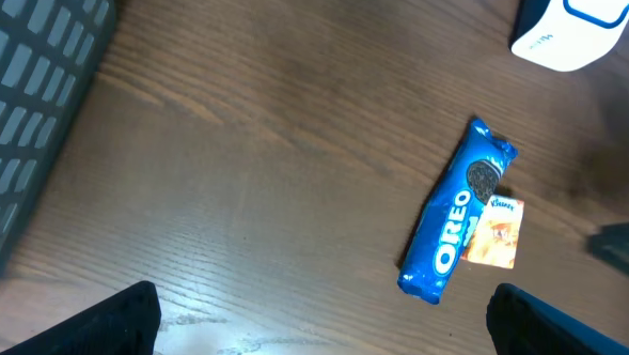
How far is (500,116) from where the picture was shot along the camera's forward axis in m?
0.392

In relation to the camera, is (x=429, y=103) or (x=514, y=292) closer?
(x=514, y=292)

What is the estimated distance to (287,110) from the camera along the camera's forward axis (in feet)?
1.173

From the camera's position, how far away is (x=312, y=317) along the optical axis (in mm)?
355

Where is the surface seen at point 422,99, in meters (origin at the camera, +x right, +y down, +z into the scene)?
(0.119, -0.085, 0.379)

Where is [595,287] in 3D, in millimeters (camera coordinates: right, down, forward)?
(337, 132, 403)

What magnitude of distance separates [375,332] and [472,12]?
0.372 meters

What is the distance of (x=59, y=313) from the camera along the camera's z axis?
32.2 cm

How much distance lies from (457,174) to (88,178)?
363 mm

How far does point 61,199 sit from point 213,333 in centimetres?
19.0

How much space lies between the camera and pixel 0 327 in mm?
315

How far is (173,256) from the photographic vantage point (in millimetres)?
338

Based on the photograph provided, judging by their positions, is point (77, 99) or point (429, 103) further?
point (429, 103)

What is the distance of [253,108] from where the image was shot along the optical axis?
353 millimetres

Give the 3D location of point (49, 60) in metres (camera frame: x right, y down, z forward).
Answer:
(-0.182, -0.080, 0.240)

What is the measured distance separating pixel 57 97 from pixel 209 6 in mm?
165

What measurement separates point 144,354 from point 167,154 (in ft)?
0.907

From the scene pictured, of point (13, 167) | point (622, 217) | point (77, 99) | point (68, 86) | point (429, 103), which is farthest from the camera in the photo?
point (622, 217)

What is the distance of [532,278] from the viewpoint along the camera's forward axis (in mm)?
392

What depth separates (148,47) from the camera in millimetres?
340

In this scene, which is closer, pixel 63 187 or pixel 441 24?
pixel 63 187

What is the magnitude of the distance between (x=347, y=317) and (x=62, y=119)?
0.320m

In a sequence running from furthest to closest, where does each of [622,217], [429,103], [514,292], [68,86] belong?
[622,217] > [429,103] > [68,86] > [514,292]
